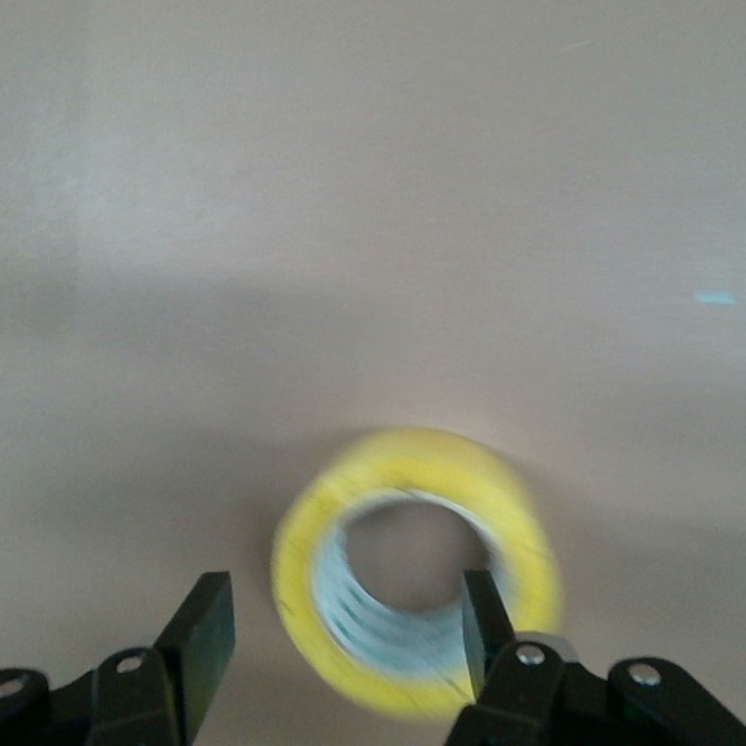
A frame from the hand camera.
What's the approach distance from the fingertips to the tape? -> Approximately 8.3 centimetres
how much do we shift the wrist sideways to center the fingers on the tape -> Right: 1.5 centimetres
